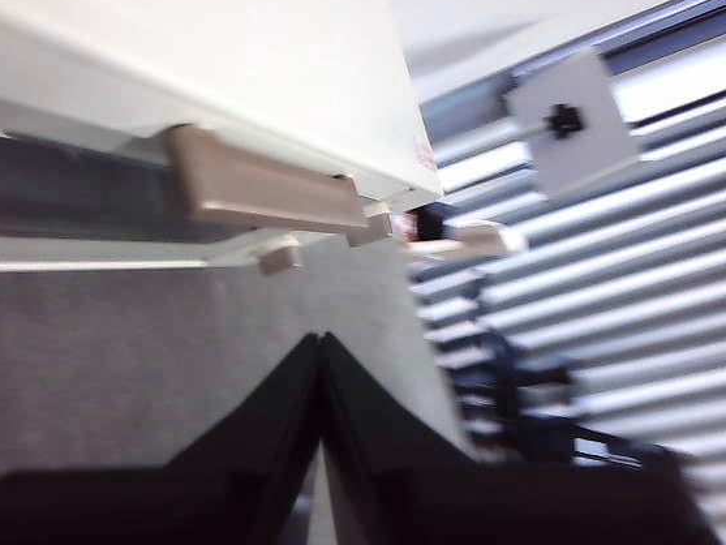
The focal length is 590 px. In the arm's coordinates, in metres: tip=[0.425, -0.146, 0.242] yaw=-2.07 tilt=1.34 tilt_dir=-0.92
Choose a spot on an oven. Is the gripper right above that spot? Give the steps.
Oven: at (154, 24)
Going straight down, the gripper lands: left of the image
Offset right in the image ≈ -0.054 m (as if seen from straight overhead; perspective puts the point's pixel right of the landing spot)
Offset up in the image ≈ 0.076 m
Image right, in the arm's axes = (cos(yaw), sin(yaw)) = (cos(-2.07), sin(-2.07)) = (-0.479, -0.878)
Image up, in the arm's axes = (-sin(yaw), cos(yaw)) = (0.878, -0.479)
Move = offset right × image right + offset up × image up = -0.054 × (-0.479, -0.878) + 0.076 × (0.878, -0.479) = (0.093, 0.011) m
Goal = tip + move = (0.425, -0.146) + (0.093, 0.011) = (0.518, -0.135) m
Length of the move = √(0.093² + 0.011²) = 0.094 m
Lined up (within 0.02 m)? 0.094 ≥ 0.02, so no
